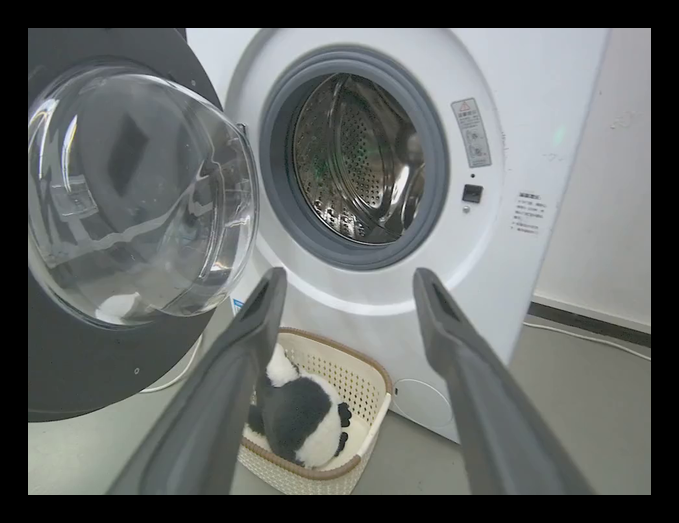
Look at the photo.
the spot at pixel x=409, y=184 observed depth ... 32.2 in
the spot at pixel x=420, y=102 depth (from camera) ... 15.3 in
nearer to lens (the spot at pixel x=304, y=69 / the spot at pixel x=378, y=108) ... the spot at pixel x=304, y=69
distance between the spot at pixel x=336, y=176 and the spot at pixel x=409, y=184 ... 7.6 in
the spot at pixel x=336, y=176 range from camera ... 33.5 in
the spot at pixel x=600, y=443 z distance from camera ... 23.3 in
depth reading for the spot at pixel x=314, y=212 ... 25.1 in
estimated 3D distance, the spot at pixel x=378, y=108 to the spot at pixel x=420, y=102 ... 15.7 in
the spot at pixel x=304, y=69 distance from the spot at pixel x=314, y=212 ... 10.0 in
